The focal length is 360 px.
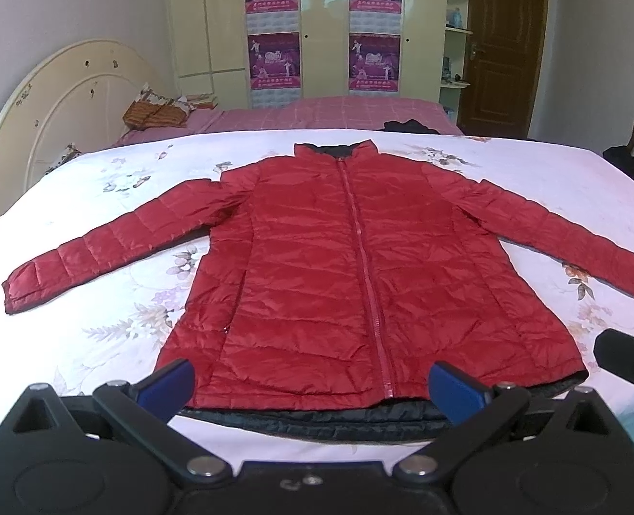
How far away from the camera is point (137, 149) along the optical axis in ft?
2.77

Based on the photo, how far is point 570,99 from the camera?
7.881 ft

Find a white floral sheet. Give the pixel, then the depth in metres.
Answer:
[95,298], 0.416 metres

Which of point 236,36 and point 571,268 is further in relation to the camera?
point 236,36

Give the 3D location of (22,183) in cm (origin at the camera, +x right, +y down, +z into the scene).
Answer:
(-106.8, -29.1, 95.9)

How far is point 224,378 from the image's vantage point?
31.4cm

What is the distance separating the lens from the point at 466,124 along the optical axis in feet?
10.00

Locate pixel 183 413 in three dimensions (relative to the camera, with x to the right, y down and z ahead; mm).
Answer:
(-124, 142, 292)

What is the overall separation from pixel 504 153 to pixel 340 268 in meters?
0.67

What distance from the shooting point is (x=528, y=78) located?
8.948ft

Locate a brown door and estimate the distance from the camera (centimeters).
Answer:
(505, 42), 253.8 centimeters

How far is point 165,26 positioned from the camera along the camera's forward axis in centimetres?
203.3

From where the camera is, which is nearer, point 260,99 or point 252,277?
point 252,277

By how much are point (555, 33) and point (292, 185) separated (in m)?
3.56

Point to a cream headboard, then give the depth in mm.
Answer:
(62, 110), 1134 mm

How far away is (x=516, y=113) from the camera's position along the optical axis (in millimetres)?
2952

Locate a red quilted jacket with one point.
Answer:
(351, 279)

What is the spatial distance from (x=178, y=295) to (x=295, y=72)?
244.7 centimetres

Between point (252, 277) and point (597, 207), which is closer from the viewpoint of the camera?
point (252, 277)

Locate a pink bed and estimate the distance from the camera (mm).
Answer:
[322, 112], 1856 mm

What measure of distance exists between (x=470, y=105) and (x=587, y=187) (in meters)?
2.66

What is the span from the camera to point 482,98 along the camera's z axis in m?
2.88
